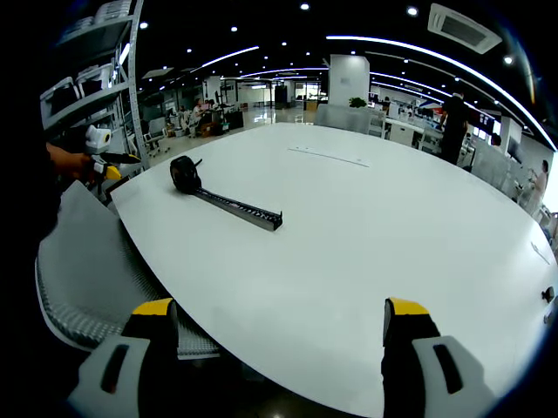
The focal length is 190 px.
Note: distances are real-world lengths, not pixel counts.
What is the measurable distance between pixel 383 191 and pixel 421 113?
19.503 feet

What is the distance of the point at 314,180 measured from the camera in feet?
1.483

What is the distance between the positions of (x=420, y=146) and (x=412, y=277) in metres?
2.935

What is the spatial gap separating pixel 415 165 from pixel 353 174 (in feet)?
1.259

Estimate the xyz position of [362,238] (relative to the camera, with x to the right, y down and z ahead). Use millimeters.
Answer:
(132, 38, 283)

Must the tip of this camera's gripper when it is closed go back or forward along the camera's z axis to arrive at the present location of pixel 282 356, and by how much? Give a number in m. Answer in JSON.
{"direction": "forward", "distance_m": 0.020}

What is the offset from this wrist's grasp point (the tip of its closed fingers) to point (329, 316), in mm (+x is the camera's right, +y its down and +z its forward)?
(49, 53, 56)

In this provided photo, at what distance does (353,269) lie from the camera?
0.767 ft

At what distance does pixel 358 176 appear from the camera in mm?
478

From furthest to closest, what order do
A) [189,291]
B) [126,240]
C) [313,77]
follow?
[313,77], [126,240], [189,291]

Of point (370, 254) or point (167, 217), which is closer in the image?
point (370, 254)

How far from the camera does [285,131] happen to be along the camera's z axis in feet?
3.235

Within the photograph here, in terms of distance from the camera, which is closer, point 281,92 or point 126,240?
point 126,240

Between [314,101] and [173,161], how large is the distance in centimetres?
609.9

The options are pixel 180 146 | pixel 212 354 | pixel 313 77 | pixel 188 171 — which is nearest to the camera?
pixel 212 354

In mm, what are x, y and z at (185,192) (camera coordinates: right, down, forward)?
(-241, -56, 411)

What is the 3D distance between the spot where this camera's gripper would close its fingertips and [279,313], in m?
0.080

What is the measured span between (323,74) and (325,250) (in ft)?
21.946

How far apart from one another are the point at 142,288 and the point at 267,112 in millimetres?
6118

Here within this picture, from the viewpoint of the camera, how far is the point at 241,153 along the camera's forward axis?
649 millimetres

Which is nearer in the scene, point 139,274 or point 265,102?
point 139,274

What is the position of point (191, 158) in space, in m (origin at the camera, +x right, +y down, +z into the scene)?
(-0.369, -0.232, 0.658)

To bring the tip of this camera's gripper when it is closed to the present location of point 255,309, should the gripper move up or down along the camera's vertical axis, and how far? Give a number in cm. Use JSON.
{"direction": "down", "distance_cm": 4.7}

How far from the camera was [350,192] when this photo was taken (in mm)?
406

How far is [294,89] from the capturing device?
212.28 inches

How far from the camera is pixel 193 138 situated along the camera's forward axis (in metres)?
4.329

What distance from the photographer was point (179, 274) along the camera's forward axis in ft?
0.738
